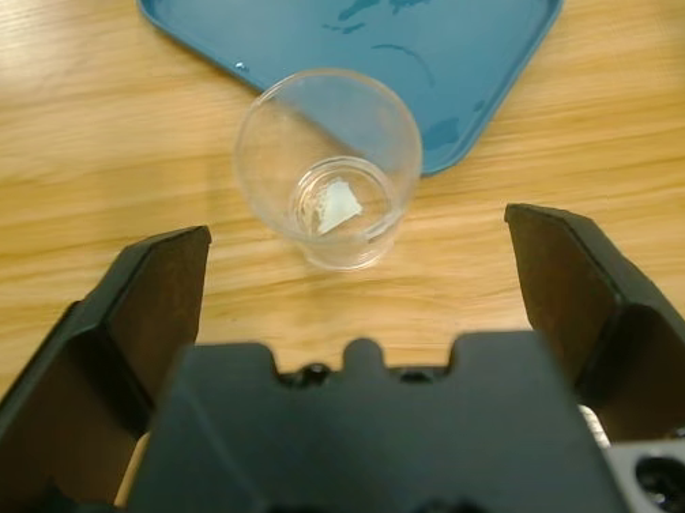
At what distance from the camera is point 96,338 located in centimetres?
7.4

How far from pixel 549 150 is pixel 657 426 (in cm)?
19.9

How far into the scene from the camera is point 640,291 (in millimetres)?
73

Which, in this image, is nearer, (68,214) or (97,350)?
(97,350)

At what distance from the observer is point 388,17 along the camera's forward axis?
0.26m

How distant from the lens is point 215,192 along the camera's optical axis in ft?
0.80

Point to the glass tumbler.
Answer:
(327, 166)

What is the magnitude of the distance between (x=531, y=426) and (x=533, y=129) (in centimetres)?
23.1

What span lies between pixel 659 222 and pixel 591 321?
192 mm

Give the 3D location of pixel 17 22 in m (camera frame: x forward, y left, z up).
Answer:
(0.276, 0.221, 0.159)

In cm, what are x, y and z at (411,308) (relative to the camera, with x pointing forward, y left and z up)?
(22.2, -3.8, -2.9)

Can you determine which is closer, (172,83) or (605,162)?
(605,162)

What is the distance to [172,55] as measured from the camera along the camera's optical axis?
0.861ft

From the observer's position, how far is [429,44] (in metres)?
0.25

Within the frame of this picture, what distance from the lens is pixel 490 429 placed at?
0.05 m

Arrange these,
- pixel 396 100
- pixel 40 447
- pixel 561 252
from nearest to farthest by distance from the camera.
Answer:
pixel 40 447 < pixel 561 252 < pixel 396 100

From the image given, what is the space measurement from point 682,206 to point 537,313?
189mm

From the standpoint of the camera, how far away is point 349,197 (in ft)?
0.77
